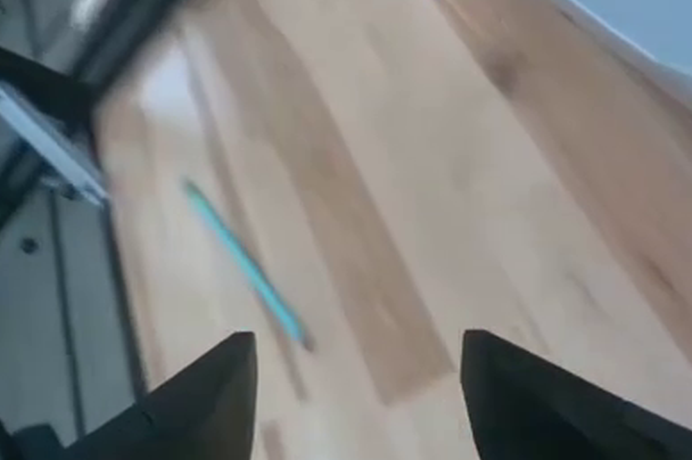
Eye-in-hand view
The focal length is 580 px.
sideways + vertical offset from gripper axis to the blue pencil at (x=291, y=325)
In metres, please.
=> Left: 0.018 metres and down: 0.108 metres.
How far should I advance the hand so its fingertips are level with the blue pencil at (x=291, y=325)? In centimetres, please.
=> About 21.5 centimetres.
